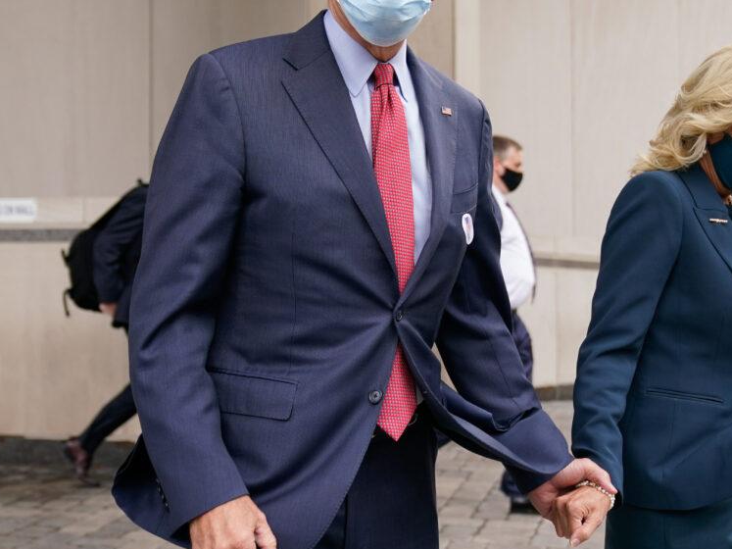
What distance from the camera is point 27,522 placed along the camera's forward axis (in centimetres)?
666

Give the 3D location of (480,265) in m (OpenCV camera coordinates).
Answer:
(0.22, -0.02, 2.40)

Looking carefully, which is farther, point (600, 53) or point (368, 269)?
point (600, 53)

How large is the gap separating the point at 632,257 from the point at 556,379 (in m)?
8.36

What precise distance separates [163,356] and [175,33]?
7120 millimetres

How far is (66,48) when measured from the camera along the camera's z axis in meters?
8.58

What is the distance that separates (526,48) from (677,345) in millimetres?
8387

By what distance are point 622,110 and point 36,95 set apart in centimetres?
548

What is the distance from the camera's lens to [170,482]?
76.9 inches

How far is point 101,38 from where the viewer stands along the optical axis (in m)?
8.65

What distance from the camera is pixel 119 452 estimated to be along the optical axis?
27.2 ft

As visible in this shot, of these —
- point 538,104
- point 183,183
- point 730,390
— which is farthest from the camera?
point 538,104

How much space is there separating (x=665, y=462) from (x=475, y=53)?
5212 mm

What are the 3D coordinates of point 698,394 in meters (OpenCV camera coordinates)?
(0.75, 0.27, 2.82)

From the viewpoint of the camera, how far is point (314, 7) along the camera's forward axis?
7511 millimetres

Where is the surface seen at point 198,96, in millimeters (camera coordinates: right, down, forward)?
(-285, -303, 2088)

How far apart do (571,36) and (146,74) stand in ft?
14.0

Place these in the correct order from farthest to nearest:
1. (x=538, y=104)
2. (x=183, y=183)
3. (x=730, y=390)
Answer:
(x=538, y=104), (x=730, y=390), (x=183, y=183)

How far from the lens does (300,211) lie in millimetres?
2066

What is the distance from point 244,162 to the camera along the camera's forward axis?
6.78 ft

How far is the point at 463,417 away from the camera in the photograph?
2.24m

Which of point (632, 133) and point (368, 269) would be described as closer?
point (368, 269)
